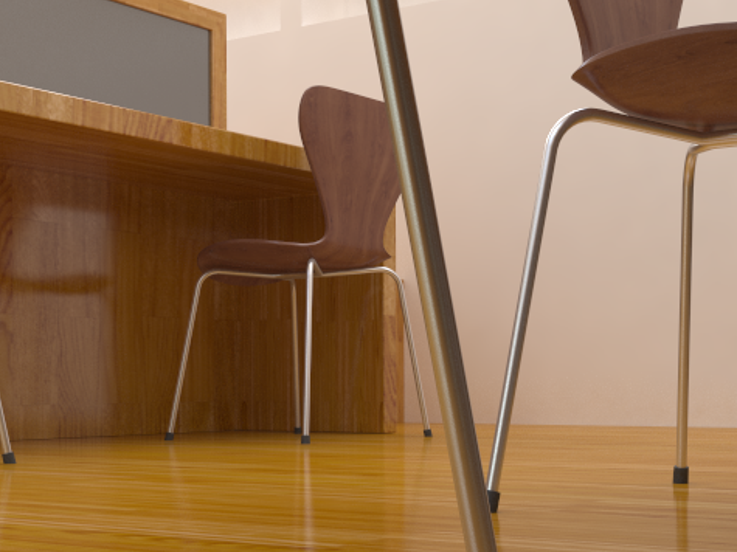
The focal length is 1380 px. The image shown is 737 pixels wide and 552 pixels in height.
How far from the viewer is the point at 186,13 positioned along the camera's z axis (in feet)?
11.0

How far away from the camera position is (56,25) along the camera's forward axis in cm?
305

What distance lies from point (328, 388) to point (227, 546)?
7.33ft

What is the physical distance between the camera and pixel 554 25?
3770 millimetres

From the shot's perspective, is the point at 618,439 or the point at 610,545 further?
the point at 618,439

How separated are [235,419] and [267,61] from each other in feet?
4.74

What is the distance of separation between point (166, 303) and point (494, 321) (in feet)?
3.37

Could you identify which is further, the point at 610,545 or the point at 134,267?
the point at 134,267

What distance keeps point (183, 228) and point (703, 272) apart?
4.25 ft

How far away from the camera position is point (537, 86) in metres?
3.79

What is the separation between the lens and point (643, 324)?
3550mm

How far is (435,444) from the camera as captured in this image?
254cm

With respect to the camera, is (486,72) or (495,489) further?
(486,72)

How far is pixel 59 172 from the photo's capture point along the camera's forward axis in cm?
295

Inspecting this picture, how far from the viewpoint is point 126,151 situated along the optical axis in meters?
2.68

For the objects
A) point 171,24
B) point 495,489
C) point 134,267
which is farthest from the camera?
point 171,24

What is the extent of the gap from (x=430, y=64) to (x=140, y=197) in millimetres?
1183

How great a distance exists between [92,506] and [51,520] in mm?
130

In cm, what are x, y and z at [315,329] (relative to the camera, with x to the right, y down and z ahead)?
(-12, 13, 322)

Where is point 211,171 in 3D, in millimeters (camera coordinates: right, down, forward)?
(-325, -216, 2921)

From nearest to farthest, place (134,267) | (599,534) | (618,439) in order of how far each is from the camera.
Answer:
(599,534)
(618,439)
(134,267)

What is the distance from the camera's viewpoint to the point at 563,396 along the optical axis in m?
3.68

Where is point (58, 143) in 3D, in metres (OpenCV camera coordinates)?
(-0.57, -0.24, 2.60)
